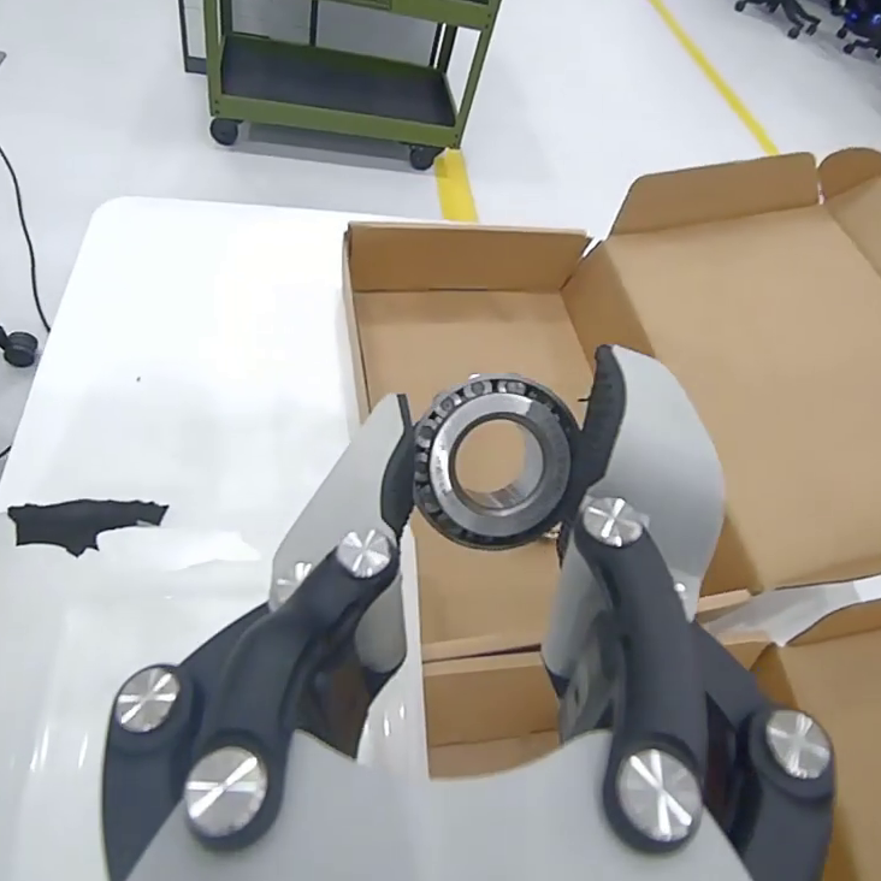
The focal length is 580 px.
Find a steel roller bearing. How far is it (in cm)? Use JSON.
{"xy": [521, 512], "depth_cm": 12.3}
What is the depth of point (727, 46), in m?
2.699
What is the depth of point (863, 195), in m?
0.476
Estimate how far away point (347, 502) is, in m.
0.099
